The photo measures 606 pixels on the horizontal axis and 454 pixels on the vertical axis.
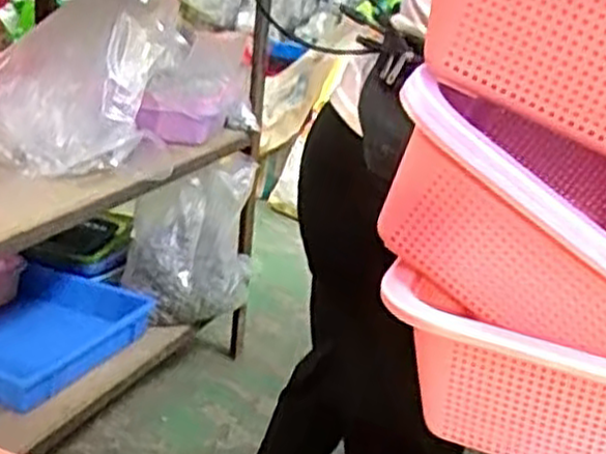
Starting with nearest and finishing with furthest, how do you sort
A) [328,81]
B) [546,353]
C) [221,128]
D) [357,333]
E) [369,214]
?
[546,353] < [369,214] < [357,333] < [221,128] < [328,81]

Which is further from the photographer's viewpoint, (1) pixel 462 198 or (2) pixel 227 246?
(2) pixel 227 246

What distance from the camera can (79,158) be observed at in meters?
1.333

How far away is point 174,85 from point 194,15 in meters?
1.227

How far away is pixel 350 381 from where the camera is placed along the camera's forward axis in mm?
1002

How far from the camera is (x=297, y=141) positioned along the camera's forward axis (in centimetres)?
257.5

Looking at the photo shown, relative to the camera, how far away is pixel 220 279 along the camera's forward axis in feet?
5.297

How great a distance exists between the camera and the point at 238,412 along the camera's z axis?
170.4 centimetres

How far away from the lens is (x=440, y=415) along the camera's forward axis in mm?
370

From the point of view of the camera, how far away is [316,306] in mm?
993

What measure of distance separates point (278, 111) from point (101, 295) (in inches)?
47.54

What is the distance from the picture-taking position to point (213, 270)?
160.4 cm

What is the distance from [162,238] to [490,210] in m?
1.324

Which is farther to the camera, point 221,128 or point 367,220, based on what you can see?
point 221,128

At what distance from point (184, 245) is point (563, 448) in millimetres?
1281

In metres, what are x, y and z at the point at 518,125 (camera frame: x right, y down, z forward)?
(0.090, -0.042, 0.322)

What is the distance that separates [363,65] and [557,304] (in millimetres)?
552

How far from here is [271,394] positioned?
5.828ft

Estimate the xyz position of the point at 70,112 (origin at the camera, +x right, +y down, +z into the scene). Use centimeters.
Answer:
(-38.6, -19.2, 134.3)

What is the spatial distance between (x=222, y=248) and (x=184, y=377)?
36.9 centimetres

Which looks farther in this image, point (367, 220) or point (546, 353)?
point (367, 220)

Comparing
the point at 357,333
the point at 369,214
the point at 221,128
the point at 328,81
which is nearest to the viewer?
the point at 369,214

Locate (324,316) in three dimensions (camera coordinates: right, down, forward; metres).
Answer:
(0.028, 0.112, 0.993)
